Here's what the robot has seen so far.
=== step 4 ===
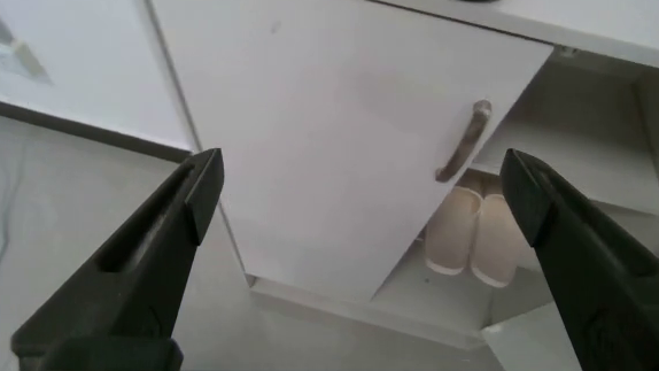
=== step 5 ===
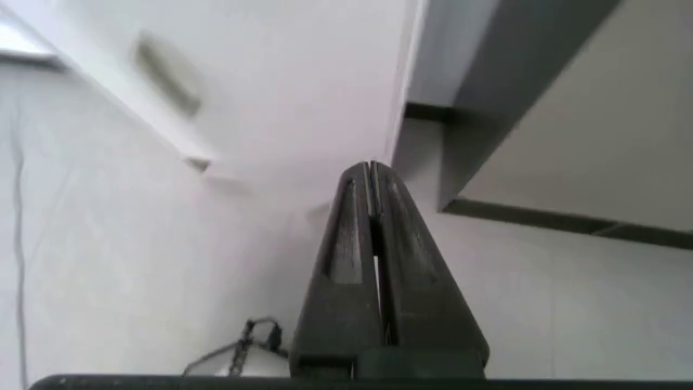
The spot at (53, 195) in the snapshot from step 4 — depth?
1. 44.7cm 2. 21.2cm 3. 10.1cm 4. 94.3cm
4. 94.3cm
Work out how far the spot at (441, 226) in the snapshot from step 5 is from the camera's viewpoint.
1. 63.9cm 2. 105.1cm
2. 105.1cm
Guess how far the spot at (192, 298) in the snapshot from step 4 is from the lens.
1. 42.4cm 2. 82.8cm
2. 82.8cm
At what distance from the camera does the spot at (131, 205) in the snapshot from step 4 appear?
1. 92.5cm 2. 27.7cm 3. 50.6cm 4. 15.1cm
1. 92.5cm
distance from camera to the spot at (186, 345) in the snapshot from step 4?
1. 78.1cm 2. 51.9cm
1. 78.1cm
